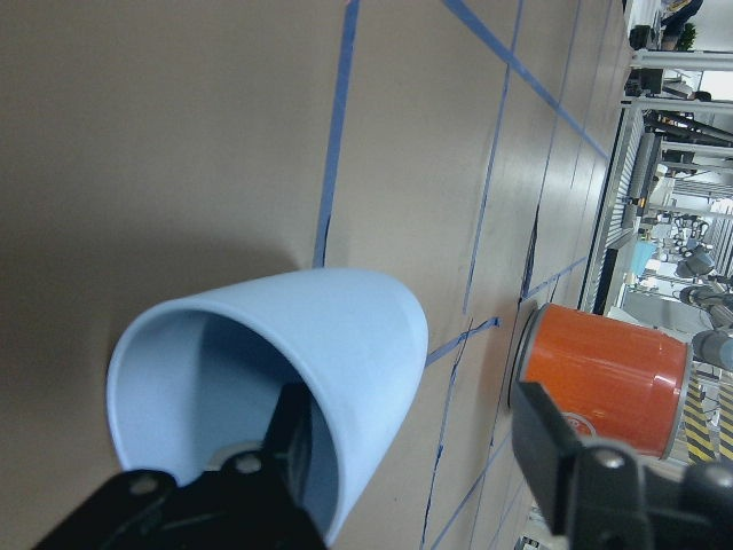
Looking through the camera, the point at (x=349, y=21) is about 228 millimetres away.
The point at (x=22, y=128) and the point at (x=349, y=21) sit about 146 millimetres from each other.
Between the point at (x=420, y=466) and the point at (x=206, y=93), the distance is 381 millimetres.
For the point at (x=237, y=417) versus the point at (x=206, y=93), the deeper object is the point at (x=237, y=417).
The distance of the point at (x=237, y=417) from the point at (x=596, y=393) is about 592 millimetres.
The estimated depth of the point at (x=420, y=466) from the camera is 464 millimetres.
